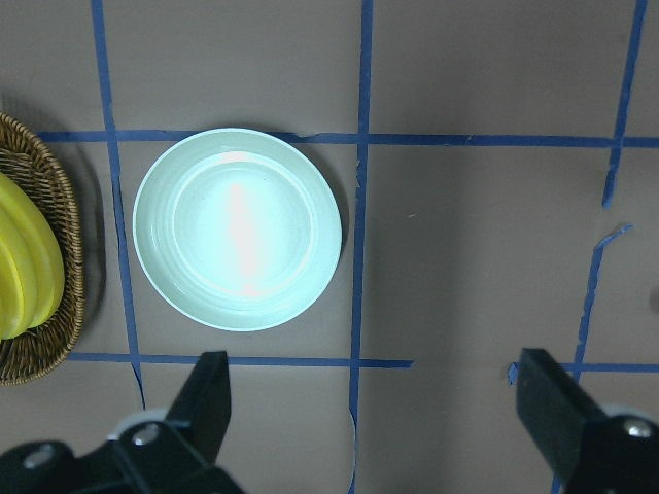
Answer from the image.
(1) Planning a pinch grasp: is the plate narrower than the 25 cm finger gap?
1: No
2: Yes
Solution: 2
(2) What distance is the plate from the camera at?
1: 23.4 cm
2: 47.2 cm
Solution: 2
